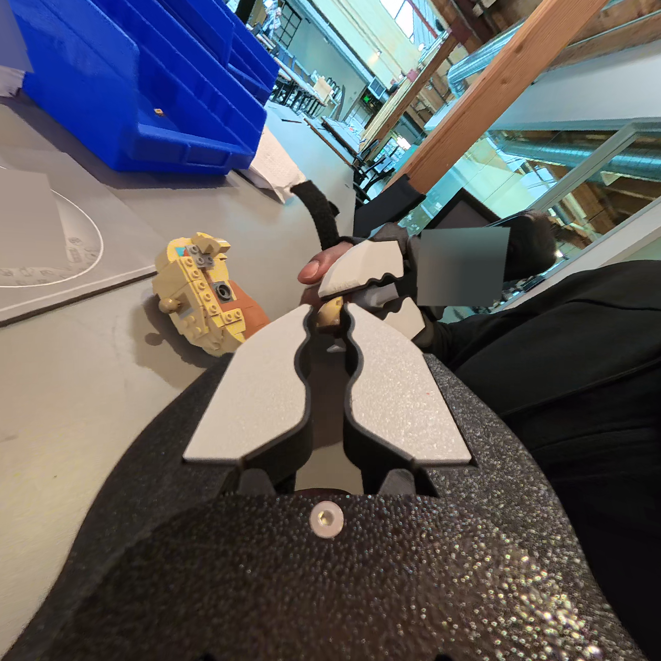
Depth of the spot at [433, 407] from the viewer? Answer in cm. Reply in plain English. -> The spot at [433, 407] is at a depth of 7.5 cm.
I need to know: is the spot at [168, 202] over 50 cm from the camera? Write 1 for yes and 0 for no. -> 0
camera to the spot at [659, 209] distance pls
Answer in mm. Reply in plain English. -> The camera is separated from the spot at [659, 209] by 1652 mm.
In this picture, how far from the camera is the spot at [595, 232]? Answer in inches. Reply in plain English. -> The spot at [595, 232] sits 152.5 in from the camera.
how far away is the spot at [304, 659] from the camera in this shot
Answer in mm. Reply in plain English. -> The spot at [304, 659] appears at a camera distance of 36 mm.
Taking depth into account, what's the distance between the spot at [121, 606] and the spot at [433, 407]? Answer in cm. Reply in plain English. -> The real-world distance between the spot at [121, 606] and the spot at [433, 407] is approximately 7.0 cm.
